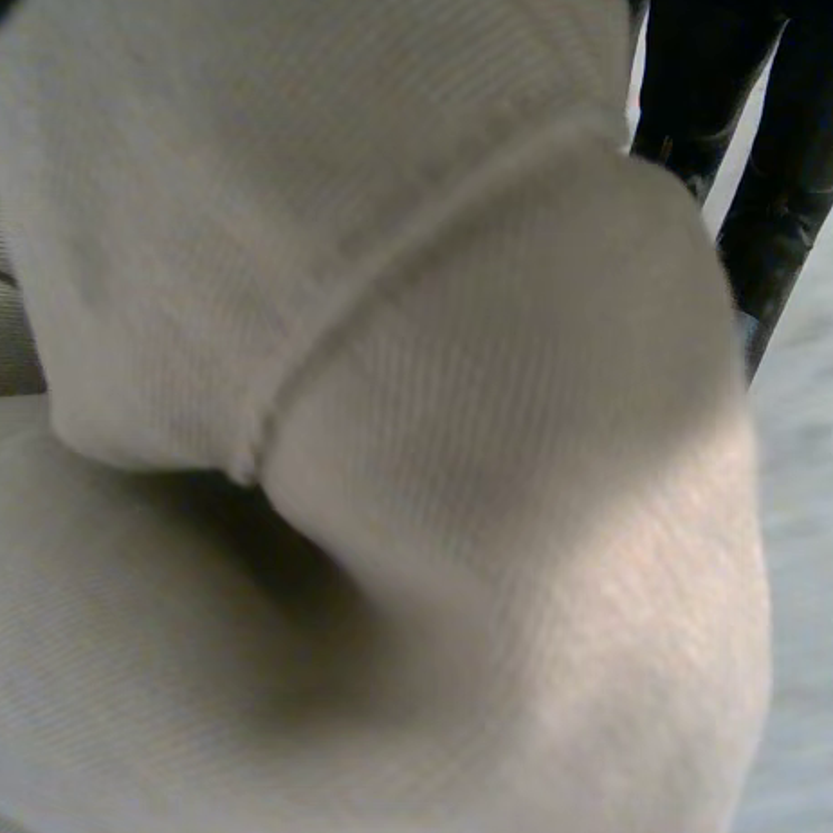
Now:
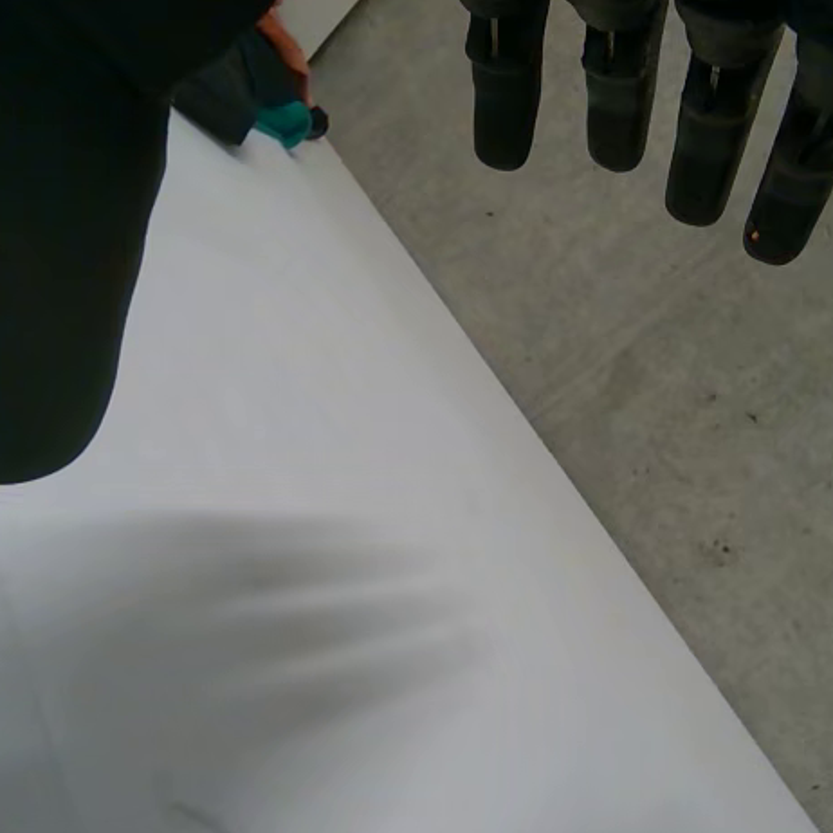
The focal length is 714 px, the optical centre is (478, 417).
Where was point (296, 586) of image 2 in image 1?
out of view
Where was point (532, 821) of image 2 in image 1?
out of view
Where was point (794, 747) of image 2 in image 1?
out of view
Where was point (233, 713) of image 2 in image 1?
out of view
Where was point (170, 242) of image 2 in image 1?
out of view
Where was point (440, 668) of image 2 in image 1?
out of view
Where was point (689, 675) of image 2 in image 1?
out of view
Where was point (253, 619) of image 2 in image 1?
out of view
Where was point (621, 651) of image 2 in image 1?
out of view
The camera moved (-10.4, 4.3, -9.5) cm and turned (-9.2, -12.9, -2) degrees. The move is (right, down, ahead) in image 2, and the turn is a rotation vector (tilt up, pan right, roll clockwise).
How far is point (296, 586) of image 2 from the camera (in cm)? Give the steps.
Same point in image 1: out of view, so can't triangulate
Depth: about 26.2 cm
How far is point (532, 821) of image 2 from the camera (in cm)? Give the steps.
Same point in image 1: out of view, so can't triangulate
Depth: about 27.6 cm
